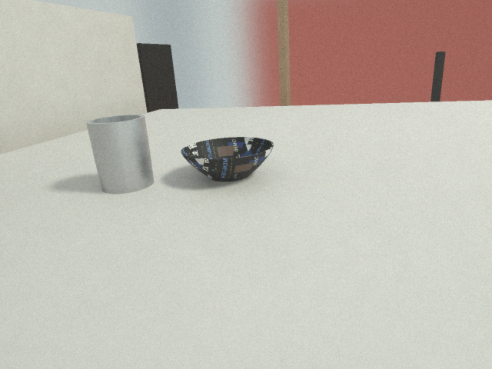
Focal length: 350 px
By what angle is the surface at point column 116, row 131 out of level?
90 degrees
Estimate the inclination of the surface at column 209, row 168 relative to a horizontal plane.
50 degrees
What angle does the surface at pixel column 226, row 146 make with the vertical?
37 degrees
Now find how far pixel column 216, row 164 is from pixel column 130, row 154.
9.3 cm
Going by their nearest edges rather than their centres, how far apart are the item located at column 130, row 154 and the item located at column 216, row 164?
3.5 cm
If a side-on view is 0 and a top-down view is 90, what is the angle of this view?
19 degrees
